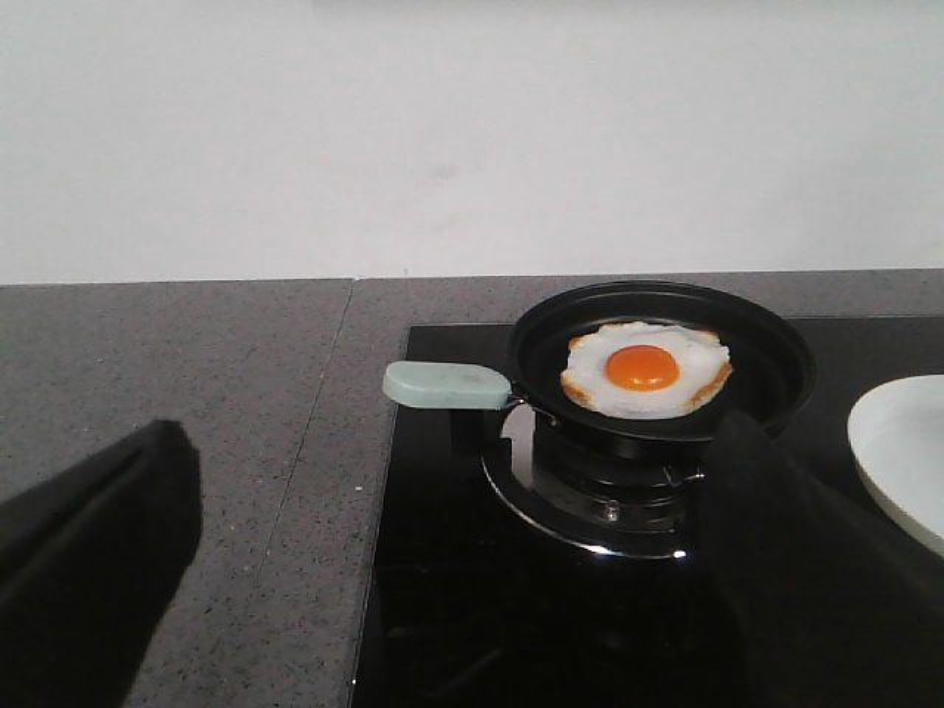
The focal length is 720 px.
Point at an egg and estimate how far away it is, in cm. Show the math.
Position in the image: (630, 369)
Edges: (565, 370), (732, 370)
Apparent size = 732 - 565 = 167 px
Physical size ≈ 9.2 cm
Depth = focal length · physical size / apparent size = 720 · 9.2 / 167 = 39.7 cm
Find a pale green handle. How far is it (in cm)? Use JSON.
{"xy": [418, 384], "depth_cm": 27.2}
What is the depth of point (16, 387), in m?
0.548
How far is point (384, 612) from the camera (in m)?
0.359
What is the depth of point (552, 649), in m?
0.339
